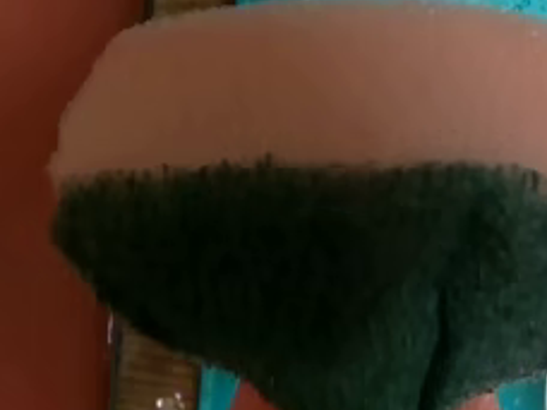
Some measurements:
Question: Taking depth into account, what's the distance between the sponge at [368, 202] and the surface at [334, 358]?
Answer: 0.6 inches.

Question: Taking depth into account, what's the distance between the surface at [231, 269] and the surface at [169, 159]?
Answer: 0.4 inches.

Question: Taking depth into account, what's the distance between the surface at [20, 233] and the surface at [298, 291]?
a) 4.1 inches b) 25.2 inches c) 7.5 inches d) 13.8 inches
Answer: c

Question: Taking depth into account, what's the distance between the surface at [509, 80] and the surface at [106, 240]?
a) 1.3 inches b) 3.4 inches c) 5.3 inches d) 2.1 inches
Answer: a

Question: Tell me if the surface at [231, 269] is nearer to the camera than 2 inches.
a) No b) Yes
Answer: a

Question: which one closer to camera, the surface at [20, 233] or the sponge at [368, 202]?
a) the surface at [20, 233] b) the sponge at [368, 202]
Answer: b

